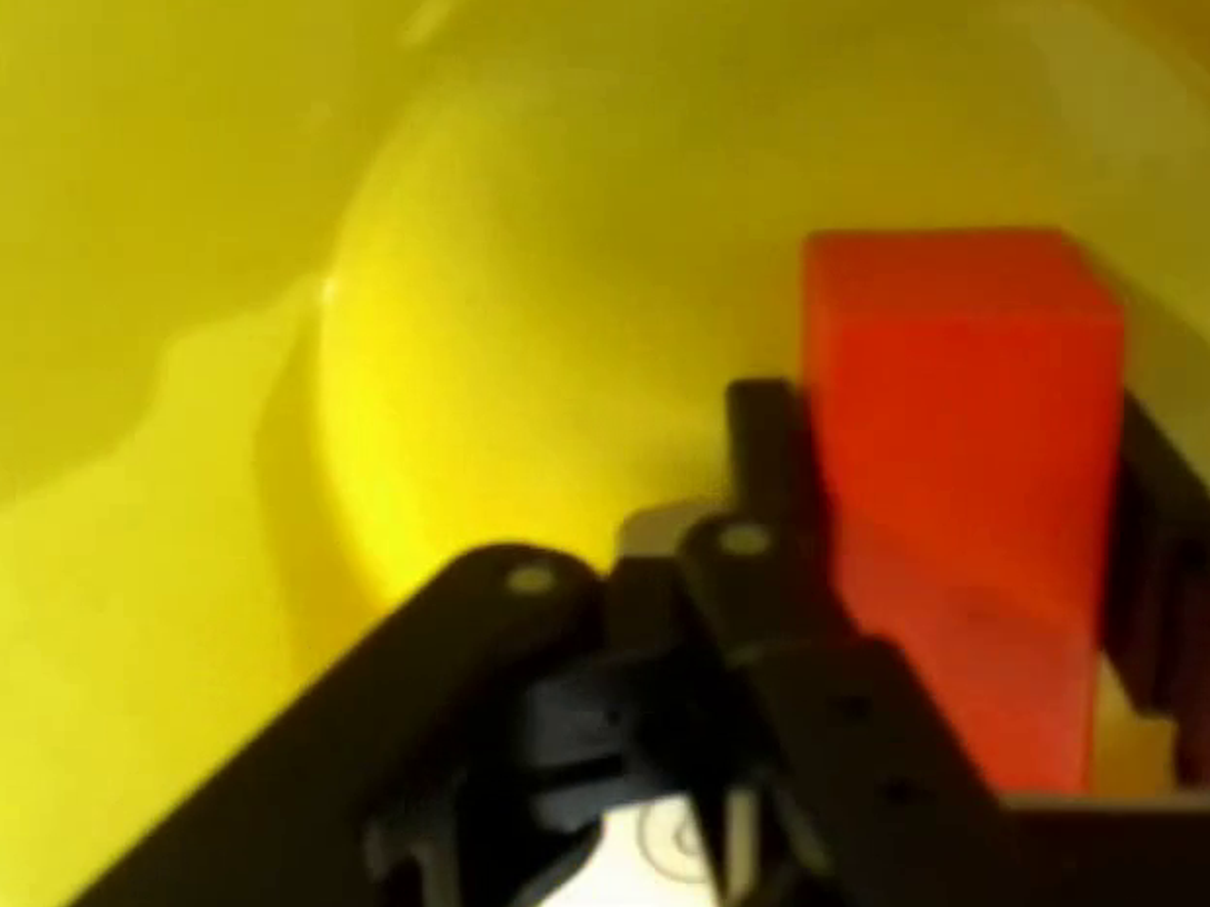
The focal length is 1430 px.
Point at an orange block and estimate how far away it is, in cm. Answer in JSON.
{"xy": [962, 323], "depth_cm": 13.7}
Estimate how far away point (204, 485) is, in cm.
17.2
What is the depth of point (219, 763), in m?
0.097
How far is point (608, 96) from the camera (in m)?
0.160
